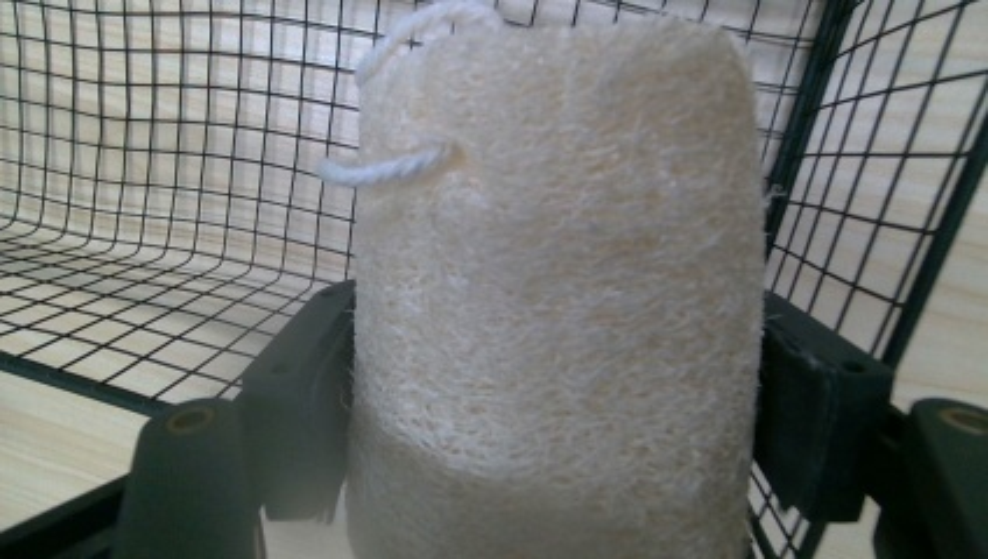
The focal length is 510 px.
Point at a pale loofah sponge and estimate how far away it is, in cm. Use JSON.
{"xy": [560, 257], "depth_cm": 6.1}
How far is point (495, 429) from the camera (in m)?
0.064
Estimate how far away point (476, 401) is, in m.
0.064
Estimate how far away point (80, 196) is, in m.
0.213
